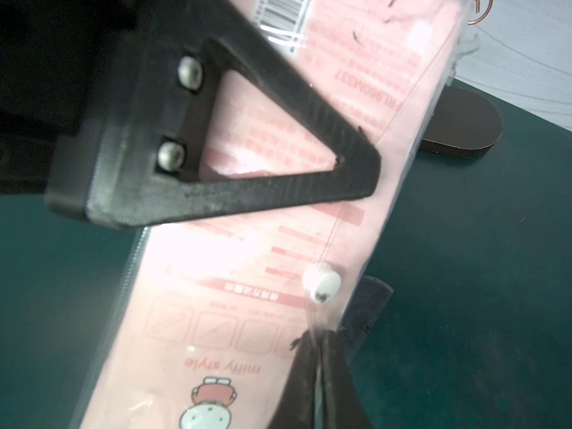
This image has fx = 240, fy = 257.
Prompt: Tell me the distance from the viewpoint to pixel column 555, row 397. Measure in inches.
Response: Around 8.0 inches

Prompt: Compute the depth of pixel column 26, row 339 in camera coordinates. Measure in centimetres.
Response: Around 28.8 centimetres

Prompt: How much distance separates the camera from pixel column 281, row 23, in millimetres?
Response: Around 76 millimetres

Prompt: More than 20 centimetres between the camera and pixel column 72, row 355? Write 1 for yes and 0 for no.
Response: 1

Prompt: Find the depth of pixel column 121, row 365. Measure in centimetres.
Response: Around 9.6 centimetres

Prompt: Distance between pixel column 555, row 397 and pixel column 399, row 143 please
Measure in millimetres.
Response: Around 304 millimetres

